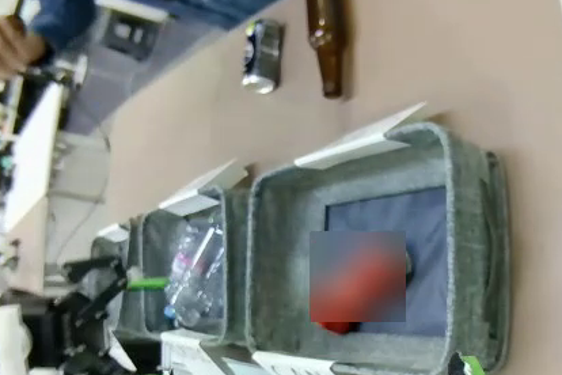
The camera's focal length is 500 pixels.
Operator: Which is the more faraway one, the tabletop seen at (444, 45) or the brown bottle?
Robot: the brown bottle
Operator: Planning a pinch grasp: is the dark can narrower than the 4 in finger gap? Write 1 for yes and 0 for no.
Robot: 1
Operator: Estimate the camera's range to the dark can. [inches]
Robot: 28 in
